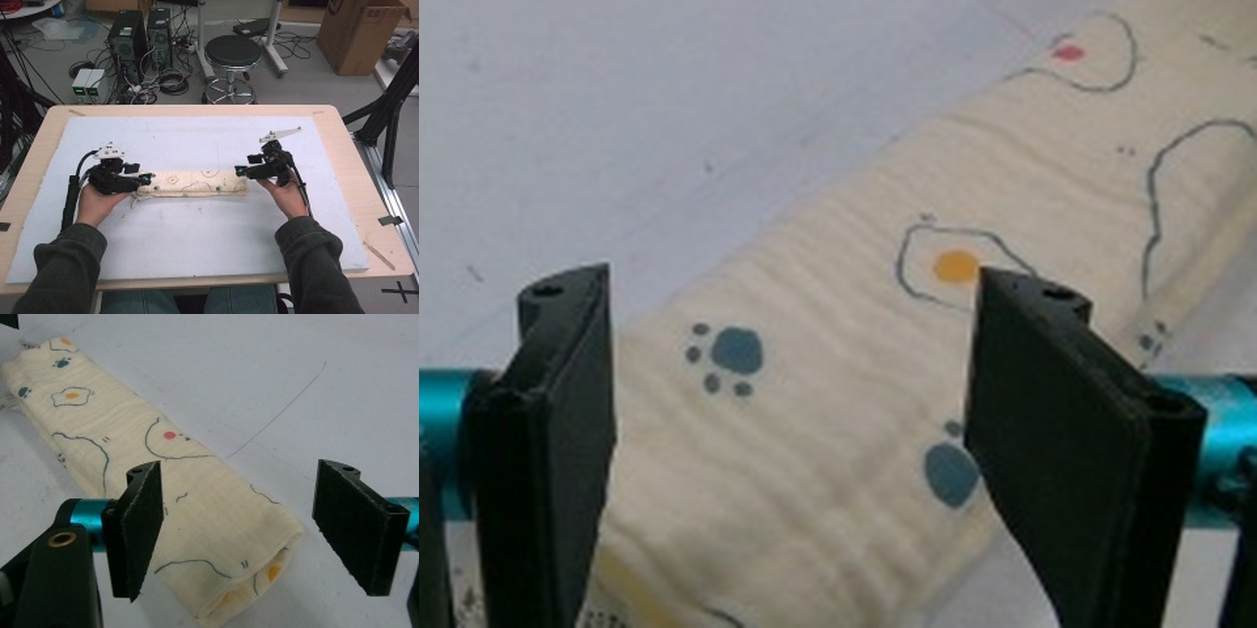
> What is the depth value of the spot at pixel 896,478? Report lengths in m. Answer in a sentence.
It's 0.139 metres away.
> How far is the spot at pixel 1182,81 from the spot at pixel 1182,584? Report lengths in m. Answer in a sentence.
It's about 0.134 metres.
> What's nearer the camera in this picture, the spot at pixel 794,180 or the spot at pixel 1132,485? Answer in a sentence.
That would be the spot at pixel 1132,485.
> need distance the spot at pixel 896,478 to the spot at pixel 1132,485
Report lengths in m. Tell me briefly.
Looks like 0.067 metres.
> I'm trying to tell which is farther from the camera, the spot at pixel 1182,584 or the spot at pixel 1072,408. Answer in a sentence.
The more distant is the spot at pixel 1182,584.
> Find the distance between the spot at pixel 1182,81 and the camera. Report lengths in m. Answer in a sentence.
It's about 0.238 metres away.
